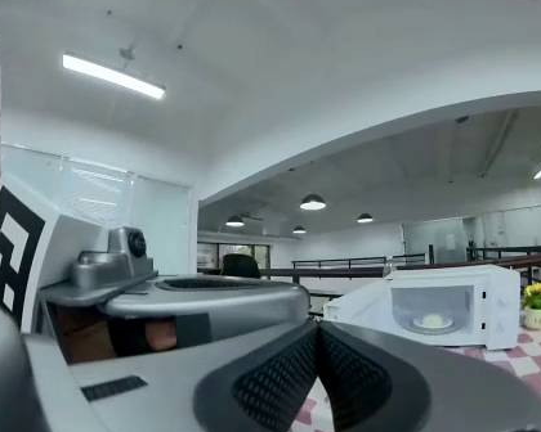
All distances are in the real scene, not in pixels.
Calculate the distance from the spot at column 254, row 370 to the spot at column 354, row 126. 1.88 meters.
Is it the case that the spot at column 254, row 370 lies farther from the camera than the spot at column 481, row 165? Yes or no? No.
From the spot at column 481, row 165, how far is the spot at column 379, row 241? 3.74 meters.
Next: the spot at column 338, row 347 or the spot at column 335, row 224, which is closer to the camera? The spot at column 338, row 347.
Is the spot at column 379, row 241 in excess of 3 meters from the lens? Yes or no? Yes.
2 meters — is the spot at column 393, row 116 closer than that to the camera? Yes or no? Yes.
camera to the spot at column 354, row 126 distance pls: 1.55 meters.
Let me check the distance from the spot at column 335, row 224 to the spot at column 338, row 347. 6.30 meters.
